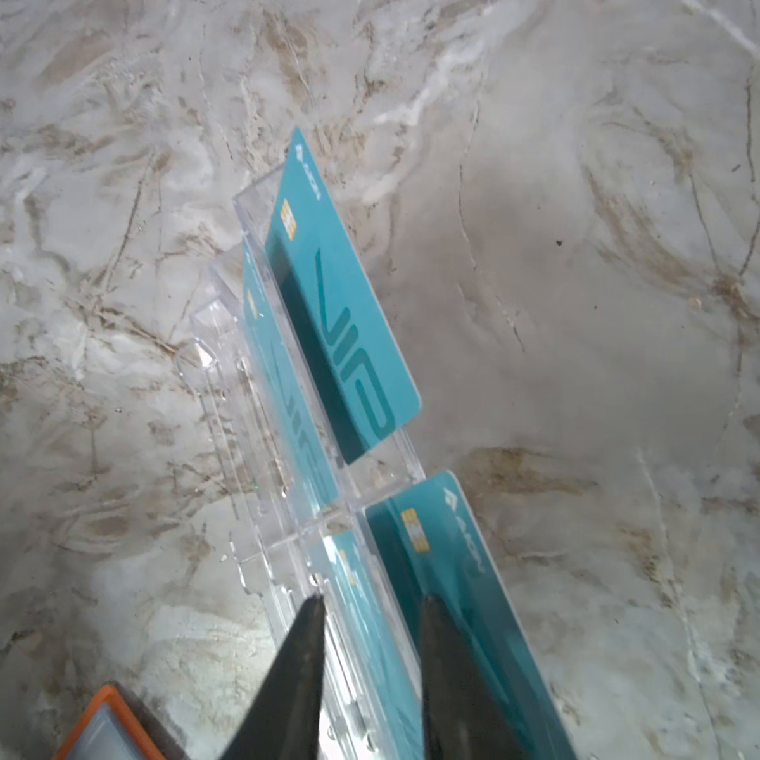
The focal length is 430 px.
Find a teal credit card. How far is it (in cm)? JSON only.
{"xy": [358, 368], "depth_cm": 12.2}
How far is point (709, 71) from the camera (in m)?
0.209
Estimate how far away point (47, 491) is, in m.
0.249
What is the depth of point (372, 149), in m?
0.241
